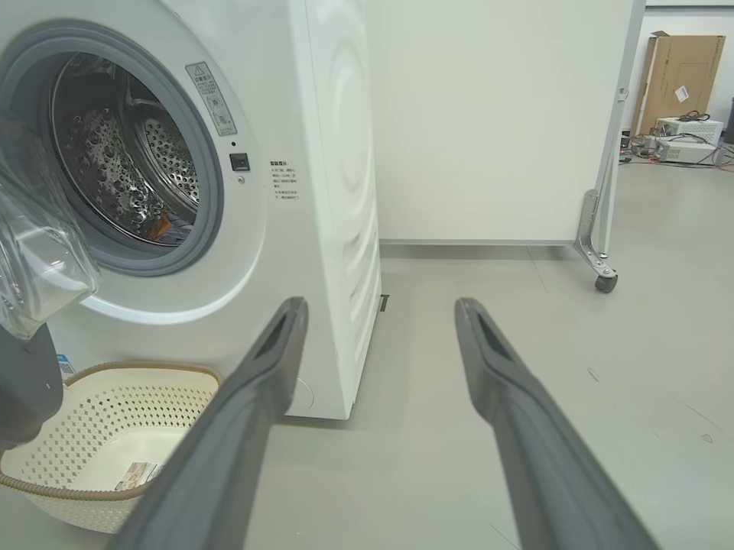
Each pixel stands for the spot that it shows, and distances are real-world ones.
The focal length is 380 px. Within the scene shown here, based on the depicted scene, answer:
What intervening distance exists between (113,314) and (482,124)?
858 mm

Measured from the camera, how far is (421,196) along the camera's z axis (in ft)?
3.38

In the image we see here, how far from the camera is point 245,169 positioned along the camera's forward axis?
427 mm

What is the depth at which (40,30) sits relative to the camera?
37.8 cm

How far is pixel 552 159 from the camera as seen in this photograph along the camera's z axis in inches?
36.65

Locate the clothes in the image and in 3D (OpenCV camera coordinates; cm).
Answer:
[172, 225], at (-32.9, -8.3, 63.7)

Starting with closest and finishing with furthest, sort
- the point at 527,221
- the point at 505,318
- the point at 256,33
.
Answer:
the point at 256,33 → the point at 505,318 → the point at 527,221

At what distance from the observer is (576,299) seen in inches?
35.92

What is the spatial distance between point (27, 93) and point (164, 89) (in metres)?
0.21

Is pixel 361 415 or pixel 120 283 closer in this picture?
pixel 120 283

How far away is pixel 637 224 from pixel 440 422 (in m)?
1.11

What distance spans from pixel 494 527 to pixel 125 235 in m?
0.67

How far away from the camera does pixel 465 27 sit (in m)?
0.81

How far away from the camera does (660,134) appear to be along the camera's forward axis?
90.11 inches

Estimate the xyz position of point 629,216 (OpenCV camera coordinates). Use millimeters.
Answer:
(934, -208, 1335)

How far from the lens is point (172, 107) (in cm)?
40.0

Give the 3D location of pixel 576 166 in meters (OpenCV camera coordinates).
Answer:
(0.519, -0.270, 0.931)

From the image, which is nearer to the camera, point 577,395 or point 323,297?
point 323,297

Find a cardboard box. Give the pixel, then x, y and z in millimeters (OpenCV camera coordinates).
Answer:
[688,77], at (1965, -1209, 2233)
